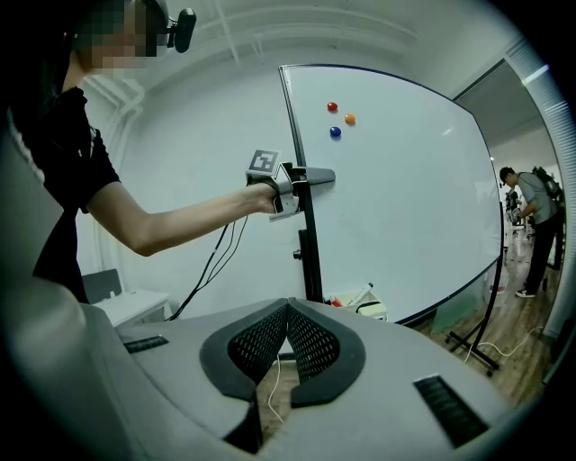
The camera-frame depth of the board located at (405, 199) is 12 inches.
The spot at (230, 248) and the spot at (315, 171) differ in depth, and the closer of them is the spot at (315, 171).
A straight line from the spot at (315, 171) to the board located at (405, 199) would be 10 inches long.
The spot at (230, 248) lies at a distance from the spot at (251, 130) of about 34 inches.
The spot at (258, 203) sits 10 inches from the camera.
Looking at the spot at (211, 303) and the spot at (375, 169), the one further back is the spot at (211, 303).
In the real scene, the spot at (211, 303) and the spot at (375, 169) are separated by 45 inches, point to point.
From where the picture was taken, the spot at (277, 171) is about 10 inches away.
